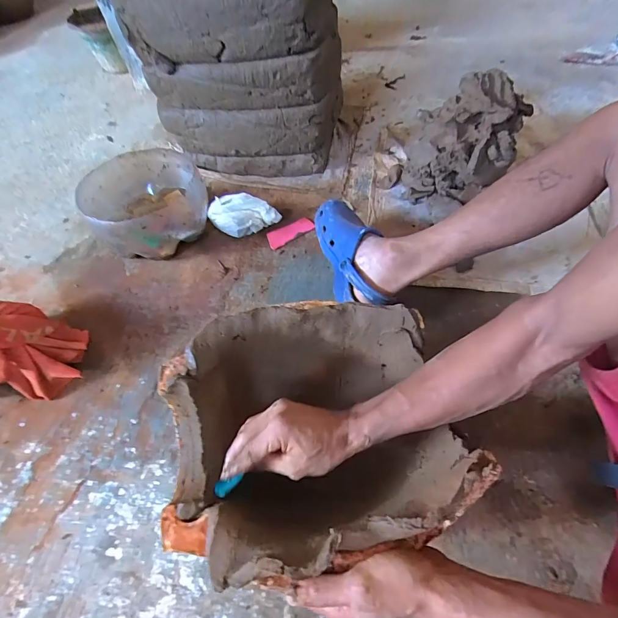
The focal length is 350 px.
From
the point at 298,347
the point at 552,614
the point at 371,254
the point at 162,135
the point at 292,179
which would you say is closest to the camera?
the point at 552,614

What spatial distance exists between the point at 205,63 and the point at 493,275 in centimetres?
68.2

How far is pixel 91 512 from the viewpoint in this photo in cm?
48.2

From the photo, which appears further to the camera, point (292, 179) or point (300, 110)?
point (292, 179)

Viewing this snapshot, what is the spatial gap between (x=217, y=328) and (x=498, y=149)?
59.6 cm

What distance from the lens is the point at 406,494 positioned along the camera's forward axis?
1.193 ft

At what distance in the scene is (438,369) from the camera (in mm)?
381

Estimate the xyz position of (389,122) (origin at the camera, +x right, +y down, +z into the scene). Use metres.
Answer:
(0.224, -0.519, 0.965)

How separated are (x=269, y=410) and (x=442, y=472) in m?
0.194

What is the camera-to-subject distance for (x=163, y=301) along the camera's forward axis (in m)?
0.677

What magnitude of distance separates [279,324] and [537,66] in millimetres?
1294

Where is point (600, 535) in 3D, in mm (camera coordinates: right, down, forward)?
(357, 277, 425)

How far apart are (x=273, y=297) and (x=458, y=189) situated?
435 mm

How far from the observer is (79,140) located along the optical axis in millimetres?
1058

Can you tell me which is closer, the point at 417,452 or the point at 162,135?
the point at 417,452

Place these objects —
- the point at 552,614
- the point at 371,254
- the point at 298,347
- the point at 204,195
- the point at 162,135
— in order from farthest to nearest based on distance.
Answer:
the point at 162,135, the point at 204,195, the point at 371,254, the point at 298,347, the point at 552,614

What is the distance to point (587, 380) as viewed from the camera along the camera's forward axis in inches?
17.36

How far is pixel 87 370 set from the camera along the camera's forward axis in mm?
600

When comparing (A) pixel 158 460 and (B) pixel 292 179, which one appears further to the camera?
(B) pixel 292 179

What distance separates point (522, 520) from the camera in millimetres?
441

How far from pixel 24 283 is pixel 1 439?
0.334 metres

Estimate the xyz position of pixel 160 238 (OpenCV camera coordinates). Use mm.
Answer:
(-295, -140, 687)

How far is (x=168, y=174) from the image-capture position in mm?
816
